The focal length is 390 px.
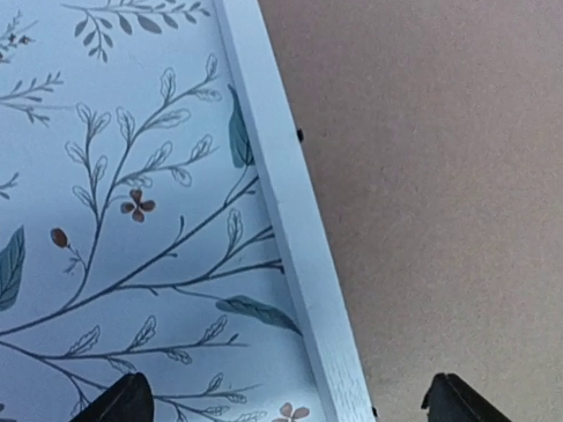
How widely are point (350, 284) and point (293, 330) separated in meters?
0.029

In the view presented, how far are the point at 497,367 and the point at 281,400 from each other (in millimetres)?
107

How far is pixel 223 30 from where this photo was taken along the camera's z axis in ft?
0.513

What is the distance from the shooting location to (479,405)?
7.3 centimetres

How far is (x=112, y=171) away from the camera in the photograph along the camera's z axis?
0.461ft

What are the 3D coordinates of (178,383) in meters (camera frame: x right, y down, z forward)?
(-0.039, 0.065, 0.136)

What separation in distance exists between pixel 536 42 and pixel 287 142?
20.8 centimetres

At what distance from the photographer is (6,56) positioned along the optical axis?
13.3 centimetres

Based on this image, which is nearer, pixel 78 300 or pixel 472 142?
pixel 78 300

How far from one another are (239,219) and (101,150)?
0.061m

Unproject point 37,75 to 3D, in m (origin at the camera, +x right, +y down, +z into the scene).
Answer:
(-0.102, -0.055, 0.136)

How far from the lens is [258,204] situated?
6.06 inches

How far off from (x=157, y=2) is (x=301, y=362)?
16.6 centimetres

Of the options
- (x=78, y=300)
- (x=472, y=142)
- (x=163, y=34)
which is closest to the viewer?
(x=78, y=300)

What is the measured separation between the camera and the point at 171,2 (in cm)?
15.6

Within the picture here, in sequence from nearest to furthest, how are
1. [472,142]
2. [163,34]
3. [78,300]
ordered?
[78,300], [163,34], [472,142]

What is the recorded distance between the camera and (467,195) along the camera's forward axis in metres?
0.172

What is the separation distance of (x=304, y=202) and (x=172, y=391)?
3.44 inches

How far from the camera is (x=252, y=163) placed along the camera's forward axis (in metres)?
0.156

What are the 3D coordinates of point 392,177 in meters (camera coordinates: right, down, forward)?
(0.047, -0.014, 0.163)

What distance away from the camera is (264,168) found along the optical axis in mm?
145

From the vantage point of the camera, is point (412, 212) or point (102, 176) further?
point (412, 212)

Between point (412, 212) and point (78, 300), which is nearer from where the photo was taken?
point (78, 300)
